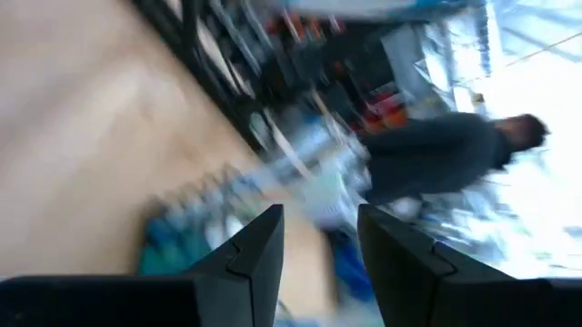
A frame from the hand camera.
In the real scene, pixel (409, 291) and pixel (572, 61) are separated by 4.8 m, point to point.
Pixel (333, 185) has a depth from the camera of 0.2 m.
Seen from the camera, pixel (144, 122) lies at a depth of 0.3 m.
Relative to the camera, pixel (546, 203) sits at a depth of 3.4 m.
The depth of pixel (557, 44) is 3.5 m.
